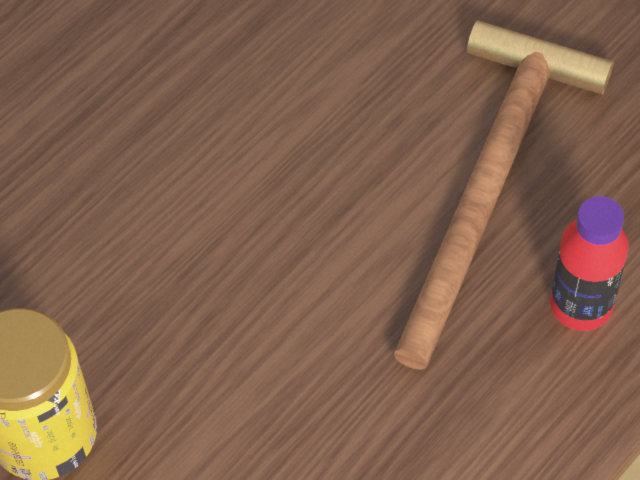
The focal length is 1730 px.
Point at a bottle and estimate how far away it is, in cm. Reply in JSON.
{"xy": [590, 265], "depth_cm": 115.8}
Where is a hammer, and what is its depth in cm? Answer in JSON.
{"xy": [491, 169], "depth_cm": 127.3}
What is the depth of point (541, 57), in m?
1.325
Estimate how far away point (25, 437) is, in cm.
111.4
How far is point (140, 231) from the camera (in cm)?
128.1
